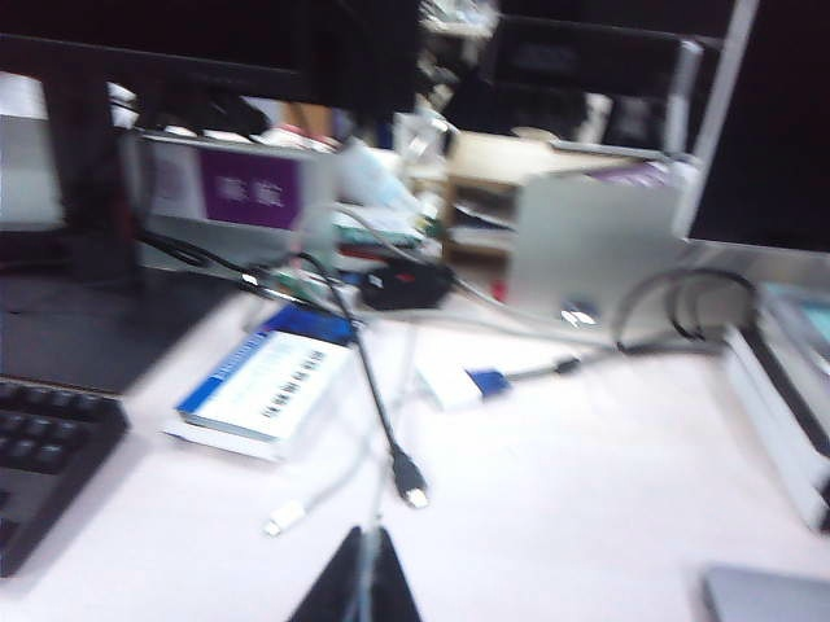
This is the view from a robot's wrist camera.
Distance of the blue-white box at (267, 382) from the gripper fingertips?
About 0.421m straight-line.

How far should the hand move laterally to line up with the black keyboard at (44, 446)?
Estimate: 0.250m to the left.

what's the forward distance to the black keyboard at (44, 446) from the fingertips along the tool axis
0.238m.

